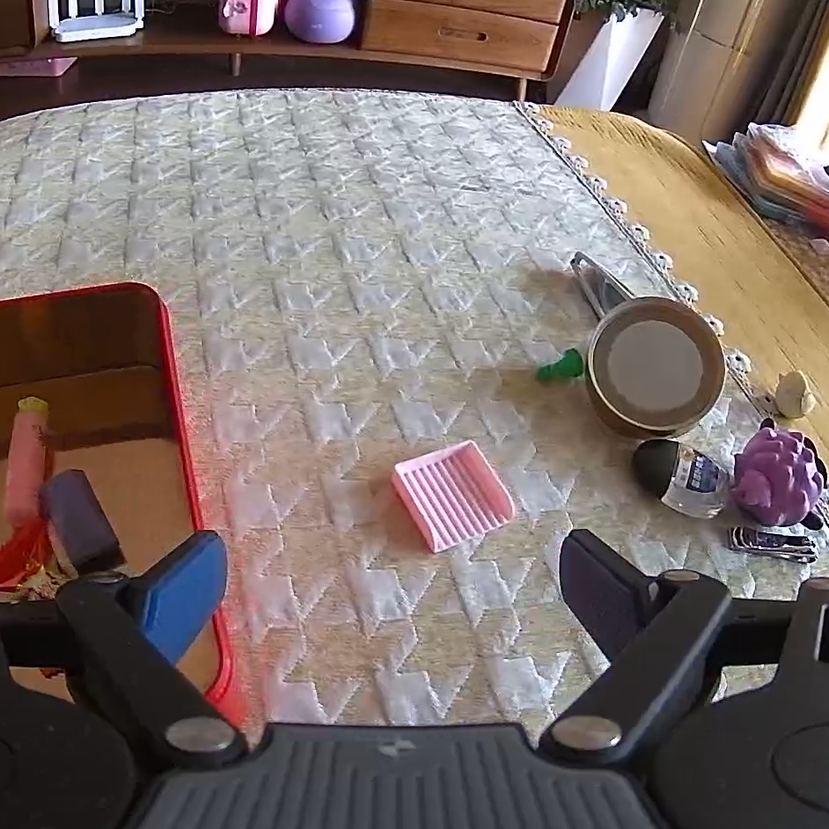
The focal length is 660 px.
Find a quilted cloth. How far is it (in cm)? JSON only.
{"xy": [355, 259], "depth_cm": 40.1}
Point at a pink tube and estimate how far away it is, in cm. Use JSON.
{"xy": [27, 462], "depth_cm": 24.6}
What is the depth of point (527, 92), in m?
1.724
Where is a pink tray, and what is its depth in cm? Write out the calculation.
Position in the image: (452, 489)
Opposite edges: (431, 453), (477, 536)
Apparent size = sqrt((477 - 431)^2 + (536 - 453)^2) = 95 px
Physical size: about 4.4 cm
Distance = focal length * physical size / apparent size = 660 * 4.4 / 95 = 30.6 cm
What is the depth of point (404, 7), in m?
1.427
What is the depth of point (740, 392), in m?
0.379
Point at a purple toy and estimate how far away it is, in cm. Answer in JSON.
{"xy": [780, 478], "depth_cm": 28.3}
